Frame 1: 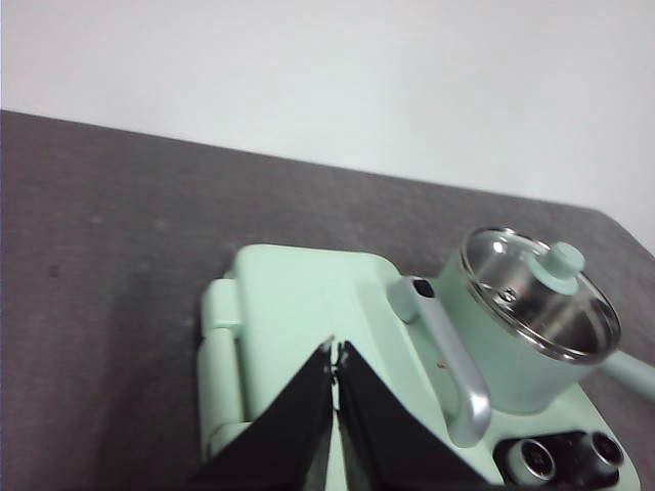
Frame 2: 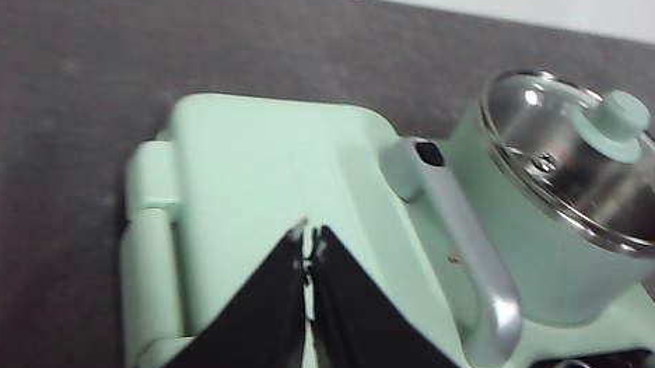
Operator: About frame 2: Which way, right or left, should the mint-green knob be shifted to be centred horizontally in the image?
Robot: left
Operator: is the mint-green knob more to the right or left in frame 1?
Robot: right
